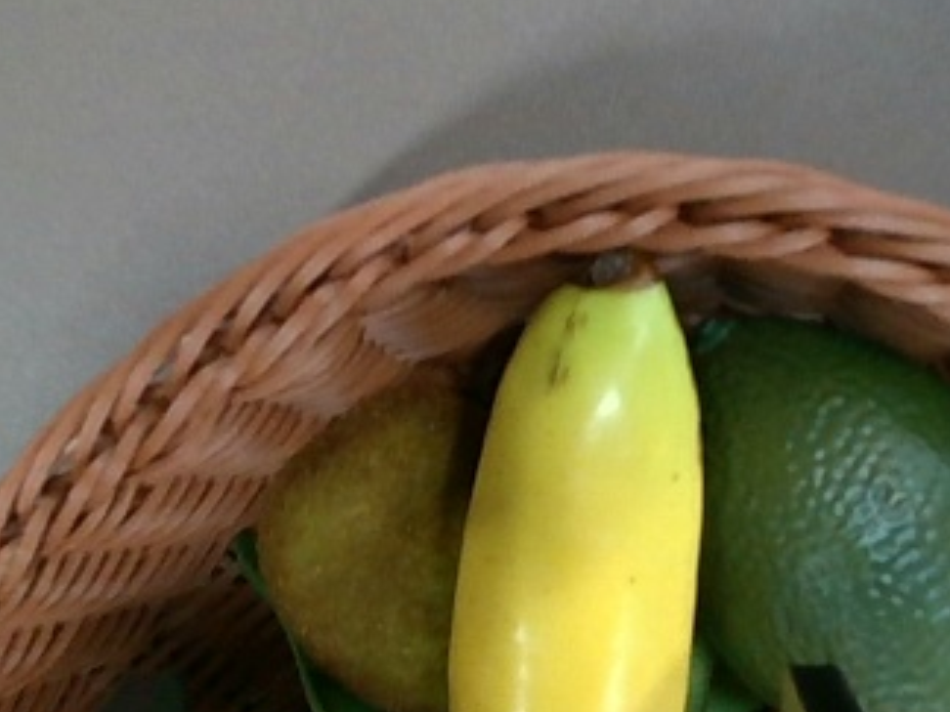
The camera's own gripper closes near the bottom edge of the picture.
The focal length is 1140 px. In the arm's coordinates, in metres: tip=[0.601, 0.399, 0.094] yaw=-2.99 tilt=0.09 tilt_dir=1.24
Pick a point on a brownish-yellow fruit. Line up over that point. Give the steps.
Brownish-yellow fruit: at (365, 549)
Spot straight below the gripper: (489, 667)
Error right in the image ≈ -0.025 m
Error up in the image ≈ 0.005 m
Image right, in the arm's axes = (cos(yaw), sin(yaw)) = (cos(-2.99), sin(-2.99)) = (-0.989, -0.151)
Image up, in the arm's axes = (-sin(yaw), cos(yaw)) = (0.151, -0.989)
Move = error right · image right + error up · image up = -0.025 · (-0.989, -0.151) + 0.005 · (0.151, -0.989) = (0.025, -0.001) m
Target = tip + move = (0.601, 0.399) + (0.025, -0.001) = (0.626, 0.398) m
Length of the move = √(0.025² + (-0.001)²) = 0.025 m
Already lined up (within 0.02 m)? 0.025 ≥ 0.02, so no
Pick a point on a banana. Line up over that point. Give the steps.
Banana: at (584, 631)
Spot straight below the gripper: (489, 667)
Error right in the image ≈ 0.015 m
Error up in the image ≈ 0.006 m
Image right, in the arm's axes = (cos(yaw), sin(yaw)) = (cos(-2.99), sin(-2.99)) = (-0.989, -0.151)
Image up, in the arm's axes = (-sin(yaw), cos(yaw)) = (0.151, -0.989)
Move = error right · image right + error up · image up = 0.015 · (-0.989, -0.151) + 0.006 · (0.151, -0.989) = (-0.014, -0.008) m
Target = tip + move = (0.601, 0.399) + (-0.014, -0.008) = (0.587, 0.391) m
Length of the move = √((-0.014)² + (-0.008)²) = 0.016 m
Already lined up (within 0.02 m)? 0.016 < 0.02, so yes
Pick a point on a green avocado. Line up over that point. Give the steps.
Green avocado: at (875, 520)
Spot straight below the gripper: (489, 667)
Error right in the image ≈ 0.062 m
Error up in the image ≈ 0.017 m
Image right, in the arm's axes = (cos(yaw), sin(yaw)) = (cos(-2.99), sin(-2.99)) = (-0.989, -0.151)
Image up, in the arm's axes = (-sin(yaw), cos(yaw)) = (0.151, -0.989)
Move = error right · image right + error up · image up = 0.062 · (-0.989, -0.151) + 0.017 · (0.151, -0.989) = (-0.059, -0.026) m
Target = tip + move = (0.601, 0.399) + (-0.059, -0.026) = (0.542, 0.373) m
Length of the move = √((-0.059)² + (-0.026)²) = 0.064 m
Already lined up (within 0.02 m)? 0.064 ≥ 0.02, so no
